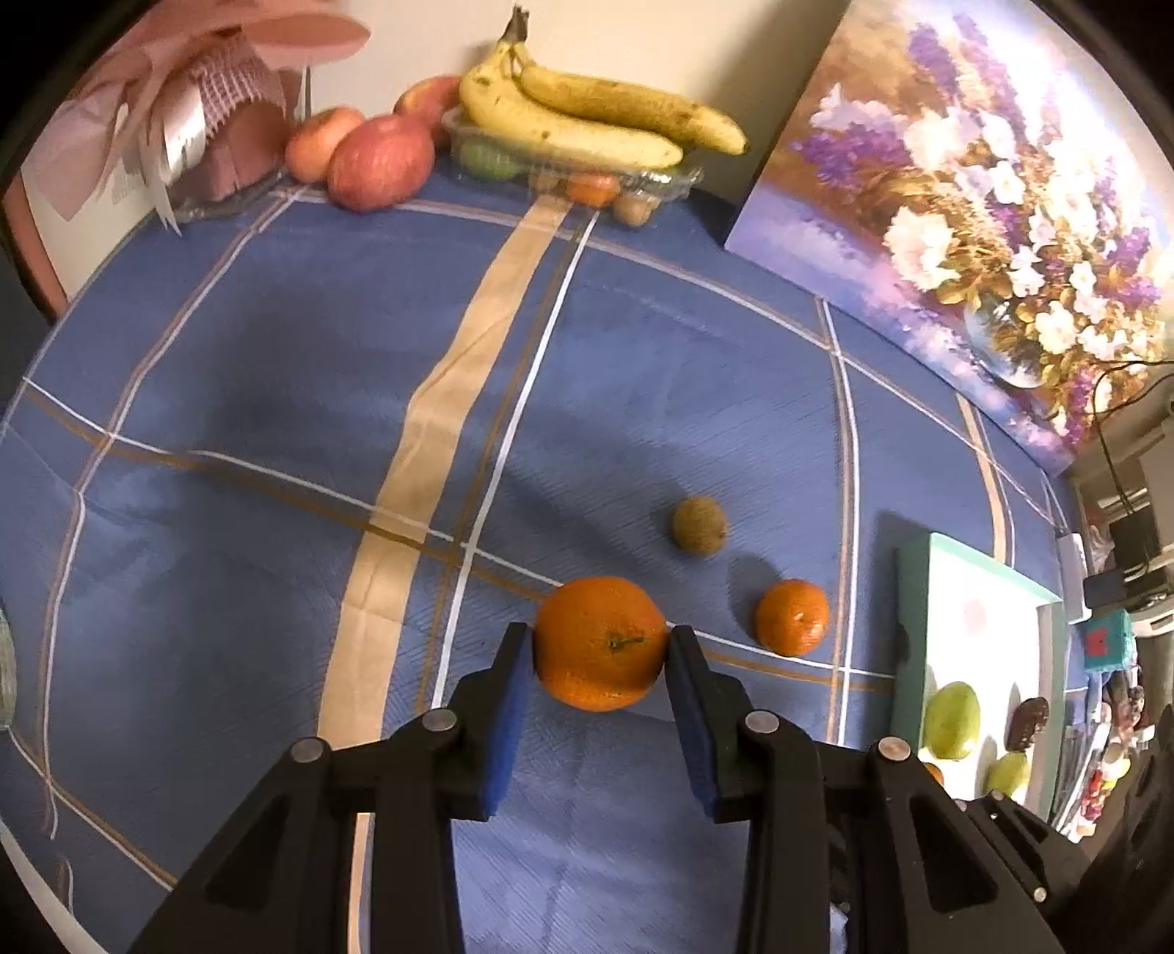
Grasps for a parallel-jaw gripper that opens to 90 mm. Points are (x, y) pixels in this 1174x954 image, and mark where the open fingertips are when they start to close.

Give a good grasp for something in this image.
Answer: [[664, 487], [723, 575]]

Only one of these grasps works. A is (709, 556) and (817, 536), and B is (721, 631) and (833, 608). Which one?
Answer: B

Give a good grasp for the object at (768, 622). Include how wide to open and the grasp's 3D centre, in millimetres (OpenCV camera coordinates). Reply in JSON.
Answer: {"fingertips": [[770, 561], [792, 680]], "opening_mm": 58, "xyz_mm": [90, 50, 197]}

